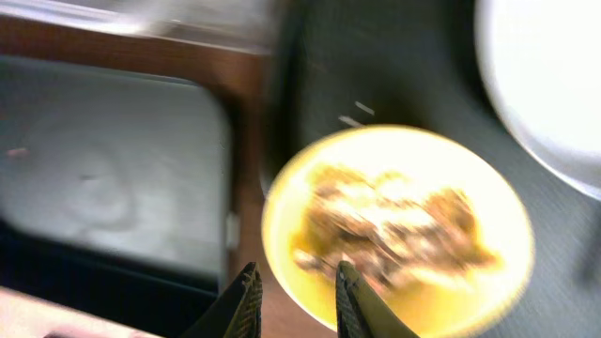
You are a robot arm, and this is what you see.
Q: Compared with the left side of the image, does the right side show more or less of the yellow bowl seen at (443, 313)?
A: more
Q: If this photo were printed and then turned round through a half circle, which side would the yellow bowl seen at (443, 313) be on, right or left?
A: left
